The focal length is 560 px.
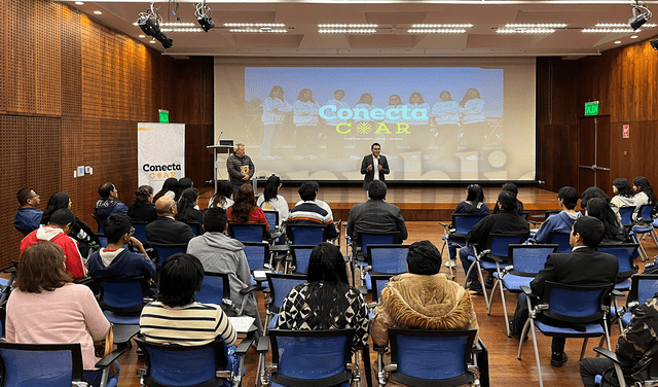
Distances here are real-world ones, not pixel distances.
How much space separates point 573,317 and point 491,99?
11.7 metres

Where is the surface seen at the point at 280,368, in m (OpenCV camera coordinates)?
(-0.24, 0.87, 2.77)

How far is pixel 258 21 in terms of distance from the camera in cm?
995

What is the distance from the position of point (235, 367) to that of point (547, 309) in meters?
2.15

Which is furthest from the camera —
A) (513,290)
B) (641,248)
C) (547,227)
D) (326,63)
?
(326,63)

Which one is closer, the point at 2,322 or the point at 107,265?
the point at 2,322

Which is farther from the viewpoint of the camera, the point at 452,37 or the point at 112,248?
the point at 452,37

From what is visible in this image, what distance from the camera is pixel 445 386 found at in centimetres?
279

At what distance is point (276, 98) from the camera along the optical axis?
14664 millimetres

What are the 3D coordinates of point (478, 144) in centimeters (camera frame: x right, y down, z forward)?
(398, -130, 1477)

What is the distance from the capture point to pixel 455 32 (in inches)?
426

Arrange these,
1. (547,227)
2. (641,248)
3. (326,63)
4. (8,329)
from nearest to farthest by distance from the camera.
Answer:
1. (8,329)
2. (547,227)
3. (641,248)
4. (326,63)

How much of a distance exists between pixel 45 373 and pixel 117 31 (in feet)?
31.0

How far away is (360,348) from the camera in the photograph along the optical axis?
9.93 feet

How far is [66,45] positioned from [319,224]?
5.50m

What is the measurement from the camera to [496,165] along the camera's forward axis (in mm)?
14891

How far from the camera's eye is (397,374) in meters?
2.84

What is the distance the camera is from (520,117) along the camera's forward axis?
14.9 metres

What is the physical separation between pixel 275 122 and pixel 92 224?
604 centimetres

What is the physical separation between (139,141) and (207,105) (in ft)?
16.4

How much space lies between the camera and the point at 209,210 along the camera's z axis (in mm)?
4219

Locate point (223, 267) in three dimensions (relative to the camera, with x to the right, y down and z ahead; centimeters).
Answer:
(-75, 53, 397)

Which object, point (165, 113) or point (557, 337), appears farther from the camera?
point (165, 113)
